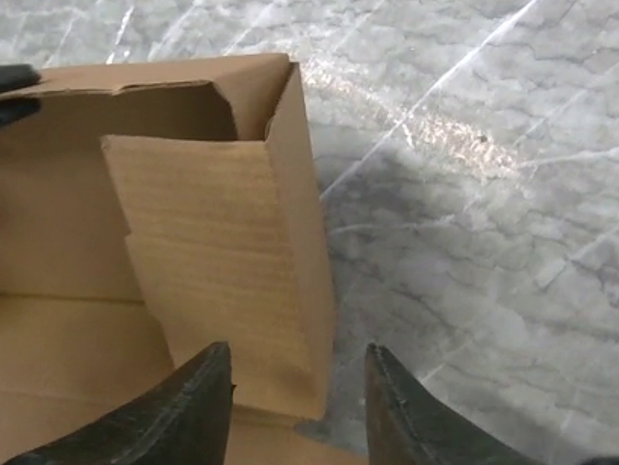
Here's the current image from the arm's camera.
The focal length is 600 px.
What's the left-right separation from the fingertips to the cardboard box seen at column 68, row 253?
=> left by 91 mm
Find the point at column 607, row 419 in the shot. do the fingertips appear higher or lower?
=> higher
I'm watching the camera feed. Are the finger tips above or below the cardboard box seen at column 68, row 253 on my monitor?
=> below
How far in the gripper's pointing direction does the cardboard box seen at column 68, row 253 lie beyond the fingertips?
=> 73 mm
